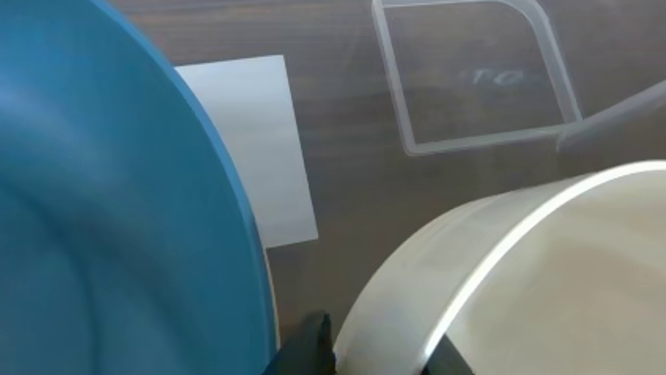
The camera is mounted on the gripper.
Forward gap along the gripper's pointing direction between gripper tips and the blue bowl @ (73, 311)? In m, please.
0.034 metres
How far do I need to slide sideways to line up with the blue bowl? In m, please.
left: 0.081 metres
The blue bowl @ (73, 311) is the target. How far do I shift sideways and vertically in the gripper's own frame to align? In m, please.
left: 0.081 metres, then down: 0.027 metres
